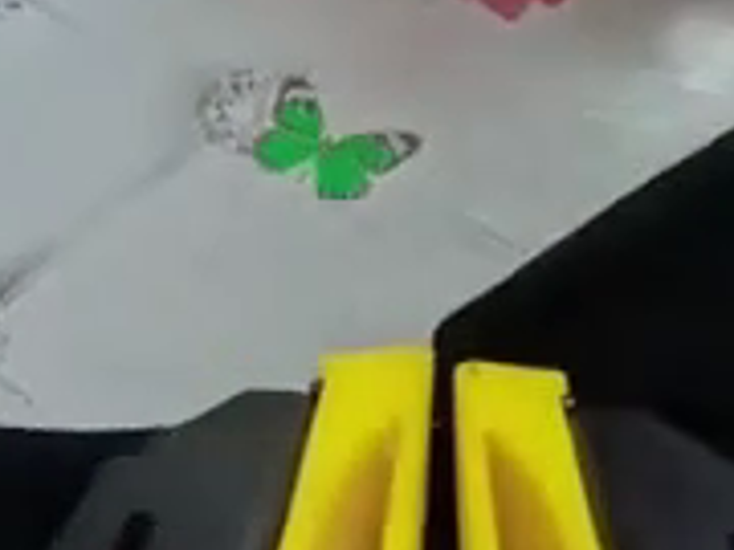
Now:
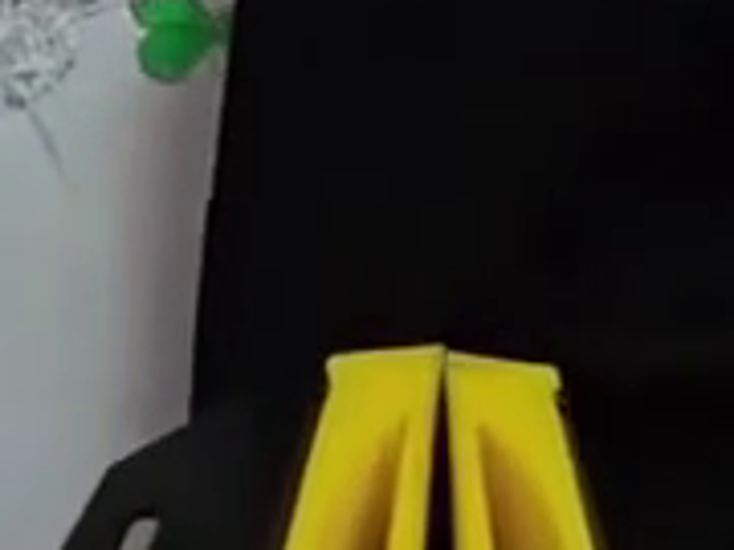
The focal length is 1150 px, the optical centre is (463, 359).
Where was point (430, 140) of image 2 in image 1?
out of view
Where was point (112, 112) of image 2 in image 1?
out of view
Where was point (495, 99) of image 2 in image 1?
out of view
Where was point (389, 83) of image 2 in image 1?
out of view
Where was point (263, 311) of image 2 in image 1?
out of view
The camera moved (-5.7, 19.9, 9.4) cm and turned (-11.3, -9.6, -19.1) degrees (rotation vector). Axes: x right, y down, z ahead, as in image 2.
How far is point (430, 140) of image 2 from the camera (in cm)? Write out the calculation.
Same point in image 1: out of view, so can't triangulate
Estimated depth: about 19.0 cm
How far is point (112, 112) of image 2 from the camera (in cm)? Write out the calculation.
Same point in image 1: out of view, so can't triangulate
Estimated depth: about 19.3 cm
